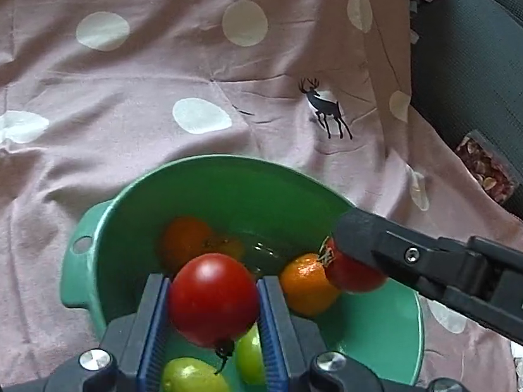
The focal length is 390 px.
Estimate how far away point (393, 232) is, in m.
0.120
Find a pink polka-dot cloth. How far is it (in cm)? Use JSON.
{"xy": [28, 62], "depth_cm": 38.5}
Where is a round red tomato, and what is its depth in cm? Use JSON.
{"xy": [214, 299], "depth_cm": 10.6}
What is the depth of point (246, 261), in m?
0.297
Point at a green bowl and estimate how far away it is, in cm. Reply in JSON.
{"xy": [268, 182], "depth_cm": 28.4}
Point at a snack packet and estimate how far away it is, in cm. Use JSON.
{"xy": [486, 172], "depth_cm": 50.7}
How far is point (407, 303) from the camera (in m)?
0.229
